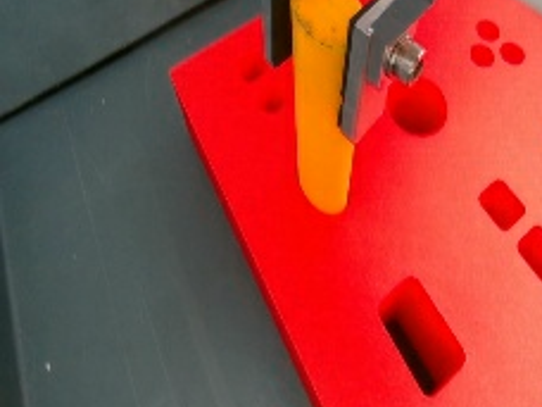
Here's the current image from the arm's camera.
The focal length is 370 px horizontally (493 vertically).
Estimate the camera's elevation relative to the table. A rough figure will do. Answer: 0.22 m
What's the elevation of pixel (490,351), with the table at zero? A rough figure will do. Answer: 0.05 m
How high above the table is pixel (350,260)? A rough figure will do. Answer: 0.05 m
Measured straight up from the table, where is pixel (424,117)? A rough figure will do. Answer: 0.03 m
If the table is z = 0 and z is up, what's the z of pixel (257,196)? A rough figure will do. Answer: 0.05 m
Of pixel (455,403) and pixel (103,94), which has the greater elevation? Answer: pixel (455,403)
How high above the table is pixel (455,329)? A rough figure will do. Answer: 0.05 m
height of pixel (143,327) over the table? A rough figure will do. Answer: 0.00 m
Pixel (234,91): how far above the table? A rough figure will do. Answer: 0.05 m
